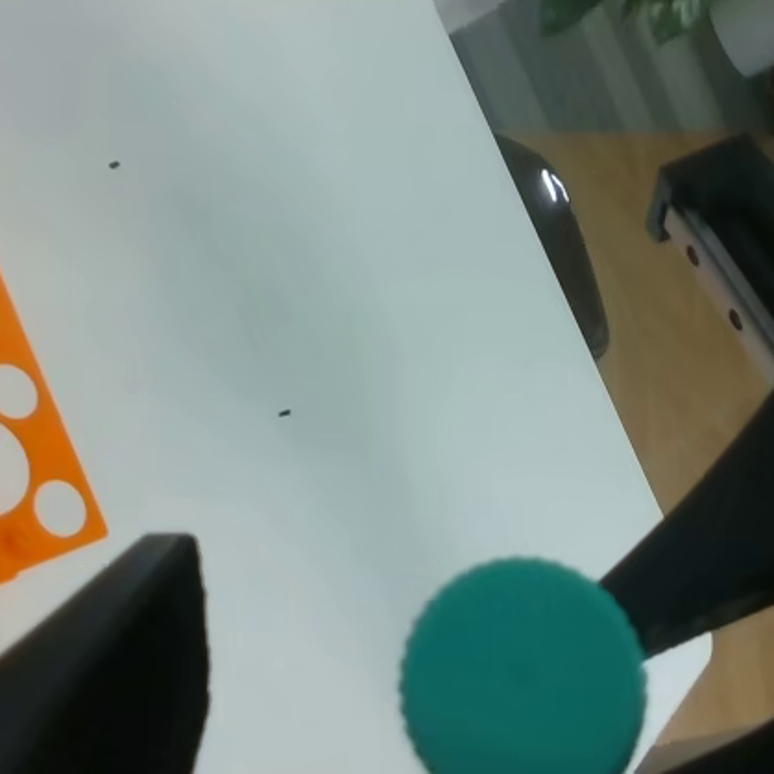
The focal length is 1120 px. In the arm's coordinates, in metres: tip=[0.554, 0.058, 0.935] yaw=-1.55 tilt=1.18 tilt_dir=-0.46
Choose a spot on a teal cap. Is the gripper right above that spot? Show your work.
Teal cap: pixel (523, 664)
Going straight down, the gripper lands: left of the picture
Error right in the picture ≈ -0.016 m (as if seen from straight overhead; perspective puts the point's pixel right of the landing spot)
Error up in the picture ≈ -0.013 m
Picture right, in the arm's axes = (cos(yaw), sin(yaw)) = (cos(-1.55), sin(-1.55)) = (0.021, -1.000)
Picture up, in the arm's axes = (-sin(yaw), cos(yaw)) = (1.000, 0.021)
Move = error right × picture right + error up × picture up = -0.016 × (0.021, -1.000) + (-0.013) × (1.000, 0.021) = (-0.013, 0.016) m
Target = tip + move = (0.554, 0.058) + (-0.013, 0.016) = (0.541, 0.074) m
Length of the move = √((-0.013)² + 0.016²) = 0.021 m
Lined up (within 0.02 m)? 0.021 ≥ 0.02, so no
